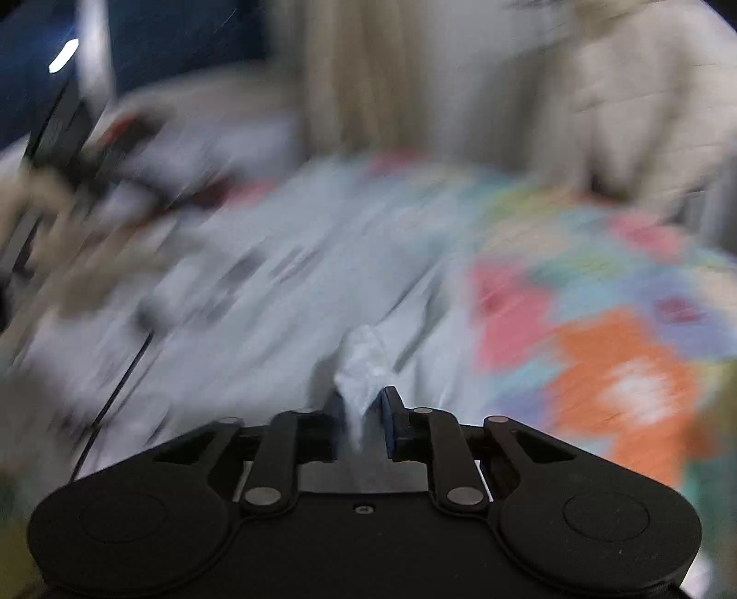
> Is it more than 60 millimeters from the camera to the pale blue cloth at (x=364, y=364)? Return a boolean.
true
> ok so point (x=361, y=359) and point (x=574, y=401), which one is further away from the camera in this shot
point (x=574, y=401)
> In this image, is point (x=420, y=332) over 200 millimeters away from the camera? Return a boolean.
true
> Does point (x=554, y=434) sit beyond the 89 millimeters mark from the camera? Return a boolean.
true
